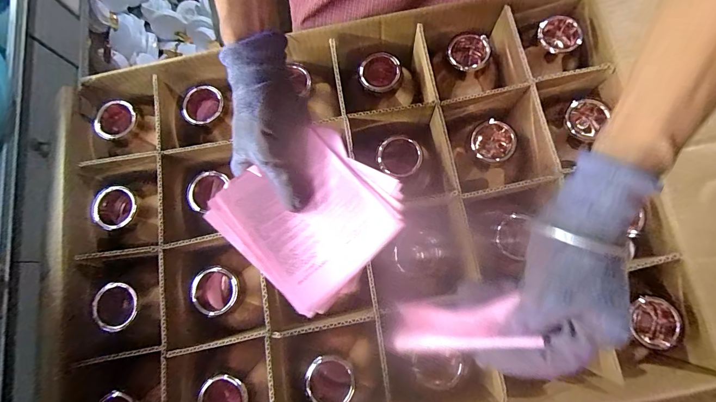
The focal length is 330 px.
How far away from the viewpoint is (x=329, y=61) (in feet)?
1.522

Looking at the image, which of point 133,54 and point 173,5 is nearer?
point 133,54

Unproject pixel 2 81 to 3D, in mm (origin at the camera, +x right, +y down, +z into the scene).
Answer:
(-499, -168, 470)

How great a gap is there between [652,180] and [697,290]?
9.63 inches

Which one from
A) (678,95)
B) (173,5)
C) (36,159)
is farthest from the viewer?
(173,5)

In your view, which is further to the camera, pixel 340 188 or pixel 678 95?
pixel 340 188

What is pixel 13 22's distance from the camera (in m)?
0.511

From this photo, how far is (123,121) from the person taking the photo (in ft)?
1.491

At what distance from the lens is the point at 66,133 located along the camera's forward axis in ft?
1.338

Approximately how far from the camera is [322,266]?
27.1cm

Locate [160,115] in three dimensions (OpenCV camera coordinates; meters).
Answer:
(-0.251, -0.108, 0.426)

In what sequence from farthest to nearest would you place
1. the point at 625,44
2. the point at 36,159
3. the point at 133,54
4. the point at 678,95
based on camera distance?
the point at 133,54 → the point at 36,159 → the point at 625,44 → the point at 678,95

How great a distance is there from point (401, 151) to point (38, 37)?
0.654 meters

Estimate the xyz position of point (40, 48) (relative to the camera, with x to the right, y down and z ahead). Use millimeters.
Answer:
(-538, -259, 566)

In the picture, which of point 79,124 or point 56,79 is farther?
point 56,79

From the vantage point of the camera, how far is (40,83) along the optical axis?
0.550 meters

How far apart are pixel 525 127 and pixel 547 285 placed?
10.62 inches

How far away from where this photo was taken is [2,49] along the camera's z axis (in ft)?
1.576

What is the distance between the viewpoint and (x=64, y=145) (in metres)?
0.405

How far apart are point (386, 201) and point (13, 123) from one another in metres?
0.582

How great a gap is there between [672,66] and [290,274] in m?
0.288

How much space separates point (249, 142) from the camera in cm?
27.9

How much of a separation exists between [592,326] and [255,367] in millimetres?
340
